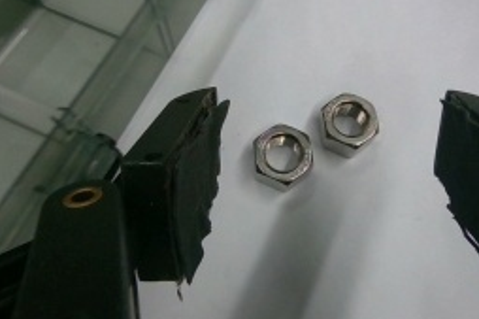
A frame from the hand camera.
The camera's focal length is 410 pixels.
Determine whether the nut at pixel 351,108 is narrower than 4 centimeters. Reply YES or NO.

YES

